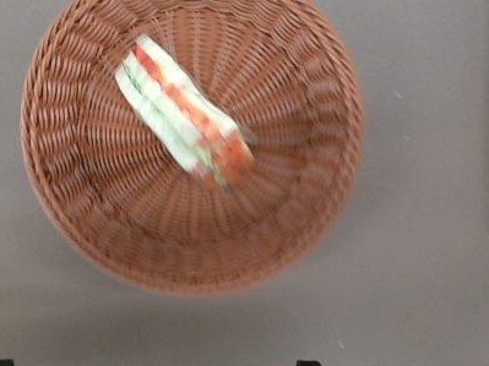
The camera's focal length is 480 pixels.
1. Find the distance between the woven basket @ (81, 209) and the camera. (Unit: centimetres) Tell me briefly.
Measured from the camera, the woven basket @ (81, 209) is 45.1 centimetres away.
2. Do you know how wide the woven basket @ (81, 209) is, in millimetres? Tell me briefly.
Side to side, the width of the woven basket @ (81, 209) is about 290 millimetres.
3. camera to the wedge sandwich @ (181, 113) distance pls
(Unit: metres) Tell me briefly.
Relative to the camera, the wedge sandwich @ (181, 113) sits at a depth of 0.353 metres.
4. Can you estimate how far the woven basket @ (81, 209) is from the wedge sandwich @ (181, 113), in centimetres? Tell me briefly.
As the crow flies, the wedge sandwich @ (181, 113) to the woven basket @ (81, 209) is 15.6 centimetres.
